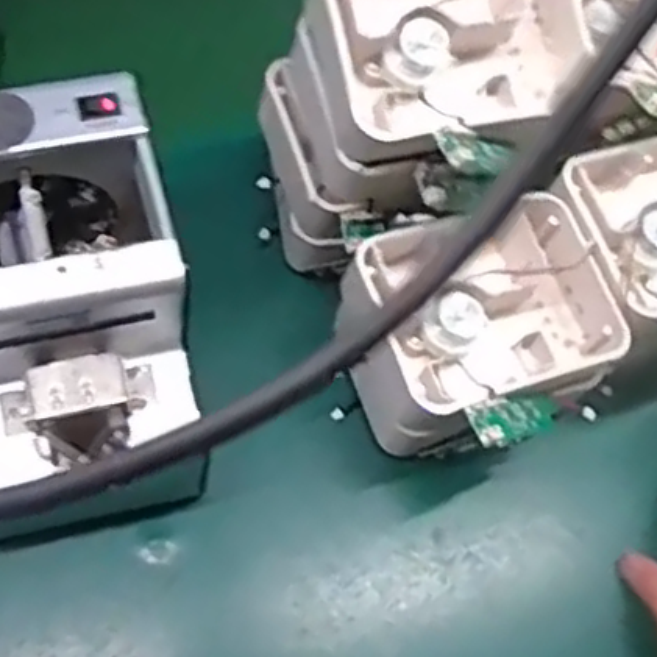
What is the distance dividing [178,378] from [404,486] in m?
0.158

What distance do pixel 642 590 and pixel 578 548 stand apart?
41 mm

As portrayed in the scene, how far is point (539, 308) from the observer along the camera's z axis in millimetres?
573

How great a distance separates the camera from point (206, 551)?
0.530 metres

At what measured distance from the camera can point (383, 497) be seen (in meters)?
0.568

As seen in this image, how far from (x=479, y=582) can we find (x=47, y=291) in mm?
287

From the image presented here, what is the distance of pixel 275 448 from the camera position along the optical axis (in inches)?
21.98

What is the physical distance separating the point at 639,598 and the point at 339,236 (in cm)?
25.0

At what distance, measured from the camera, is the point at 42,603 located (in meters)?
0.502

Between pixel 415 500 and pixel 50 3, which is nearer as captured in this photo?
pixel 415 500

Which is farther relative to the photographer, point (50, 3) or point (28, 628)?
point (50, 3)

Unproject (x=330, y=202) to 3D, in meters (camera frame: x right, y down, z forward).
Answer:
(0.000, -0.069, 0.545)

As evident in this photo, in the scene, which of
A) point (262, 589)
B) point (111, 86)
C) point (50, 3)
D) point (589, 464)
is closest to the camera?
point (111, 86)

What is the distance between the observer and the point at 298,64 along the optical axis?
55.9cm

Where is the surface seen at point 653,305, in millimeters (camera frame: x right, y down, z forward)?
(172, -12, 552)

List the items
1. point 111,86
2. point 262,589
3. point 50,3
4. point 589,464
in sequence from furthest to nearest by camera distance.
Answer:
point 50,3
point 589,464
point 262,589
point 111,86

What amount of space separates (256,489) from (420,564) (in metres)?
0.099

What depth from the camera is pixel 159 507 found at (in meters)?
0.531

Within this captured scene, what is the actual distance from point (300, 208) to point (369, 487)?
6.43 inches

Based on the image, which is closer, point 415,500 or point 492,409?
point 492,409

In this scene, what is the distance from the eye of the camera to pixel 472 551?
0.564 meters

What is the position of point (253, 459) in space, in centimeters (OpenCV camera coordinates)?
(-4.2, 7.3, 55.4)

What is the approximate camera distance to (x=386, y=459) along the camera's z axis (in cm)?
57.5
